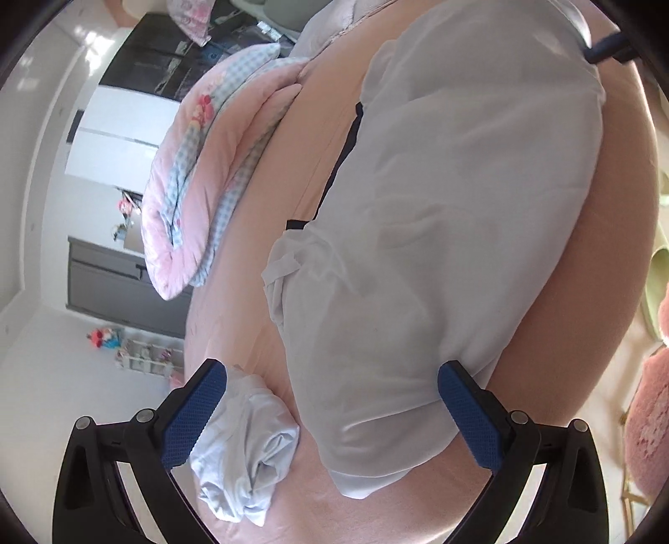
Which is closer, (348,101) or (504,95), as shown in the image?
(504,95)

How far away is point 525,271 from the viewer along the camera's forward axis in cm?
9.0

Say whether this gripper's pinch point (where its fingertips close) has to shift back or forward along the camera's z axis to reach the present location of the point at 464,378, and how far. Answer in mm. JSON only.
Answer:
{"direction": "back", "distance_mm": 43}

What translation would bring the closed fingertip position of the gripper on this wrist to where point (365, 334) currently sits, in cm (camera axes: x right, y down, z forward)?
(1.9, -0.7, 1.0)

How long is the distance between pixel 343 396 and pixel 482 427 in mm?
82

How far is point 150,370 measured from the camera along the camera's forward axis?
6.459ft

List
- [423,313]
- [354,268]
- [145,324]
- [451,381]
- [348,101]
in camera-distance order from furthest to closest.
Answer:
[145,324] > [348,101] > [354,268] > [423,313] > [451,381]

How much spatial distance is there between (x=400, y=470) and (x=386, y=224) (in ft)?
0.456

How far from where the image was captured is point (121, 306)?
80.71 inches

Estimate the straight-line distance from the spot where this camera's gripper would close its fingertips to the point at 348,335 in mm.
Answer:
20

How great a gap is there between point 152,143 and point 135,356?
1.973 m

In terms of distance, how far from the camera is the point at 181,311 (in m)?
2.456

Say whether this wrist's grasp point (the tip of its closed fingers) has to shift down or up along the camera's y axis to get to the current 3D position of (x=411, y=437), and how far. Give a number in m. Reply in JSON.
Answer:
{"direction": "down", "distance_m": 0.040}

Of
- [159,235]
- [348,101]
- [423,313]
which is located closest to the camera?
[423,313]

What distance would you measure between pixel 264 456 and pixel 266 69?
0.891 meters

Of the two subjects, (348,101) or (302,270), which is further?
(348,101)

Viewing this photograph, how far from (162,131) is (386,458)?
7.186 ft

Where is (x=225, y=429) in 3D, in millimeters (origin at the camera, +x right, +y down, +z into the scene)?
(-128, 173, 256)

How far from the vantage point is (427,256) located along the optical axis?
132mm

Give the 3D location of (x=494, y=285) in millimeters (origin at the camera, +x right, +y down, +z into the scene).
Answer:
(74, 0, 101)

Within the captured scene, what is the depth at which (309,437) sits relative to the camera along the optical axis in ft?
0.707

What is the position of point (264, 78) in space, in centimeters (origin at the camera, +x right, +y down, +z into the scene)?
(-19.7, -60.7, 55.4)

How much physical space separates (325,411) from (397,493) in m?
0.079

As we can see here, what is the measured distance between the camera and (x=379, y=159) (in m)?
0.179

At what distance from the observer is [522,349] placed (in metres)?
0.096

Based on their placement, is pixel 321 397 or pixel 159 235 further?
pixel 159 235

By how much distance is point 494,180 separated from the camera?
0.355ft
